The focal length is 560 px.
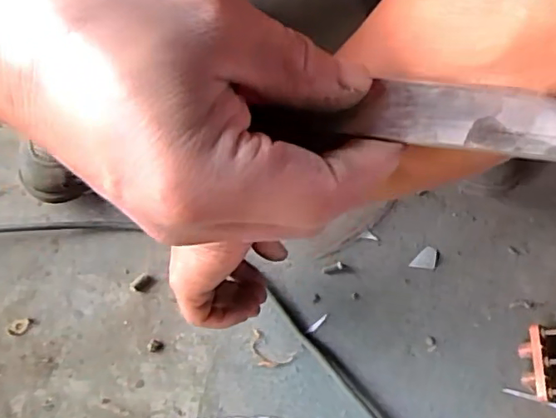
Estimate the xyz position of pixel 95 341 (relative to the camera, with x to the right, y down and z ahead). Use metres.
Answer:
(-0.160, 0.118, 0.498)

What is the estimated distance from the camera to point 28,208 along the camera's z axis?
0.541 metres

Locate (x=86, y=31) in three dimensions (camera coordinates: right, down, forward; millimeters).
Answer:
(-48, -44, 145)

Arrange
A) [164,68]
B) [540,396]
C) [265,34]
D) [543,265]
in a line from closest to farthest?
[164,68], [265,34], [540,396], [543,265]

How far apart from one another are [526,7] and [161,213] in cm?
12.1

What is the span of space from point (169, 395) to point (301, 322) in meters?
0.130

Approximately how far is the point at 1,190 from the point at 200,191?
0.464 metres

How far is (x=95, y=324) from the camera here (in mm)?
504

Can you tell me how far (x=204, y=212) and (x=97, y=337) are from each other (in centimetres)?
39.1

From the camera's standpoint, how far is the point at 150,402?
0.480 meters

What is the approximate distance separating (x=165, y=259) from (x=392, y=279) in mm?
212

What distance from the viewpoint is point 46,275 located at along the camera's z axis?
0.513 meters

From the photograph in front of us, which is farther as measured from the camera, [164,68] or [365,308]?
[365,308]

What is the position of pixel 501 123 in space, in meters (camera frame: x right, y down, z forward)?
(0.073, -0.027, 0.180)

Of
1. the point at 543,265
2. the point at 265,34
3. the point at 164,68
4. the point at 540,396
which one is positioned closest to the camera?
the point at 164,68

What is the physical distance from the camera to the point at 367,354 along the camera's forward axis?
0.497 m

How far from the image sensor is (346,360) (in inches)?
19.42

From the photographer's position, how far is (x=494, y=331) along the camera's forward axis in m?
0.503

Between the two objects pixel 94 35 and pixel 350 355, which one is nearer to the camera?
pixel 94 35

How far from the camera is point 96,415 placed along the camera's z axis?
18.78 inches

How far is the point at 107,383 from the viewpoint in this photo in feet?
1.601

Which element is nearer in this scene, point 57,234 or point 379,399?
point 379,399

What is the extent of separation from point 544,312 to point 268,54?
44.9 cm
